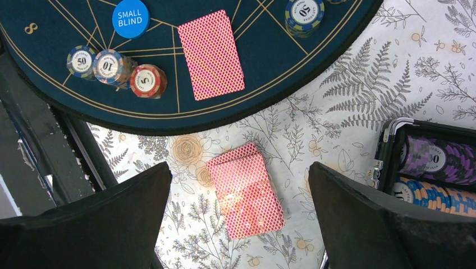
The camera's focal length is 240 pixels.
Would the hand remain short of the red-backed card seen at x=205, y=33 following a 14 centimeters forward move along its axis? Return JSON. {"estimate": true}
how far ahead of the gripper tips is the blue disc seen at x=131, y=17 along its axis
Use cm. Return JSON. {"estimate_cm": 22.9}
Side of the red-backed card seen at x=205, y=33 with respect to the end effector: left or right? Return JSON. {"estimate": "left"}
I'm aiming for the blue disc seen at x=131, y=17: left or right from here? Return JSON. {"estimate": "left"}
